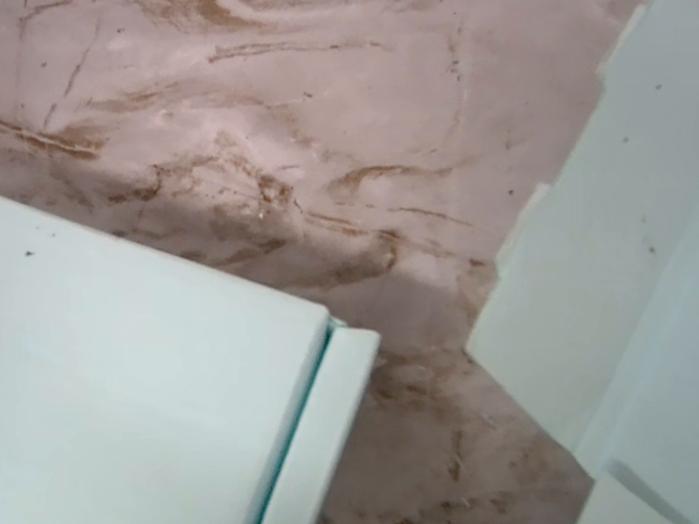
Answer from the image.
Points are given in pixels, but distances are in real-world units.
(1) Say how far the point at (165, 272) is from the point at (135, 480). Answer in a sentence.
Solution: Measured point to point, the point at (165, 272) and the point at (135, 480) are 0.038 metres apart.
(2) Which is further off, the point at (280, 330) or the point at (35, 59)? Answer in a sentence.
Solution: As for the point at (280, 330) and the point at (35, 59), the farther away is the point at (35, 59).
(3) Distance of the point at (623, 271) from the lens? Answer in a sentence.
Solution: The z-distance from the camera to the point at (623, 271) is 0.142 metres.
